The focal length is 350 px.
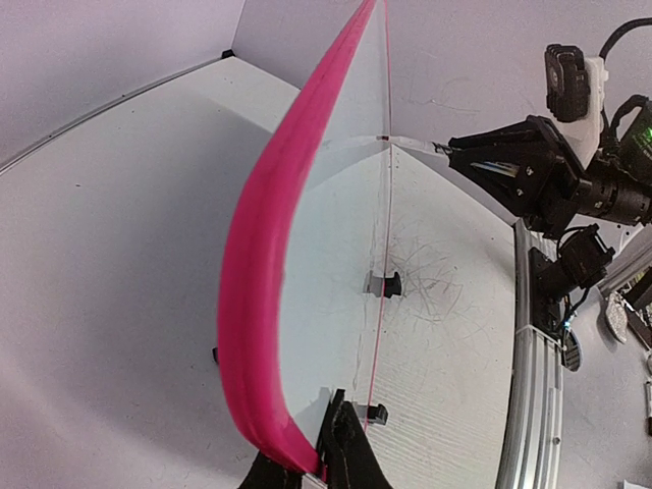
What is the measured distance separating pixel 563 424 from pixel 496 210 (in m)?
0.44

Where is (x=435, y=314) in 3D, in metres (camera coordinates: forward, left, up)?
(0.427, -0.154, -0.099)

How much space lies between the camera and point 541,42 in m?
0.46

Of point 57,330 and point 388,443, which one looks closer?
point 57,330

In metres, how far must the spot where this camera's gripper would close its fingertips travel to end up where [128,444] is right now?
0.23

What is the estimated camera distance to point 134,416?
9.26 inches

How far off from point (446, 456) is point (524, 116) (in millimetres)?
584

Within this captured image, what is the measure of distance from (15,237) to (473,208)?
0.72 m

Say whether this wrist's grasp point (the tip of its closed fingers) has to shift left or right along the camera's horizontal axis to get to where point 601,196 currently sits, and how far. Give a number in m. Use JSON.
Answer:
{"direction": "right", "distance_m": 0.241}

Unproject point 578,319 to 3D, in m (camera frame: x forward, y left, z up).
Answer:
(0.544, -0.520, -0.161)

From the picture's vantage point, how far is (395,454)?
0.29m

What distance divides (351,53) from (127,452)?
306 millimetres

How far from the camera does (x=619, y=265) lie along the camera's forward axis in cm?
62.7

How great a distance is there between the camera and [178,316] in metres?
0.30

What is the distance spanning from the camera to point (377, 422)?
0.988ft

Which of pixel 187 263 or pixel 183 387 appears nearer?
pixel 183 387

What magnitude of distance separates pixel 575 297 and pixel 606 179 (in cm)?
38.3

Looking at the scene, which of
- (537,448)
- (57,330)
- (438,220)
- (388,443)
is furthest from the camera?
(438,220)

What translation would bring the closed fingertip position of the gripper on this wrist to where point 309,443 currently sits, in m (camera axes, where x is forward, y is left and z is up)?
(-0.028, 0.002, 0.008)

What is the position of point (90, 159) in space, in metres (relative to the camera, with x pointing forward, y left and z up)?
(0.372, 0.292, 0.101)

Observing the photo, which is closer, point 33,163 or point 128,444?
point 128,444

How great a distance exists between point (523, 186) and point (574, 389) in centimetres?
42.6

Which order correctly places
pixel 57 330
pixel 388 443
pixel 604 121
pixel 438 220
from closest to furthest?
1. pixel 604 121
2. pixel 57 330
3. pixel 388 443
4. pixel 438 220

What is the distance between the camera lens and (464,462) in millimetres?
308

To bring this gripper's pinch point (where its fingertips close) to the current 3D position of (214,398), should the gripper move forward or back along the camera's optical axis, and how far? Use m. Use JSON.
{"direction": "forward", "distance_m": 0.179}

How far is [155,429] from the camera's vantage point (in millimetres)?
236

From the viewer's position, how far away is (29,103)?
0.32m
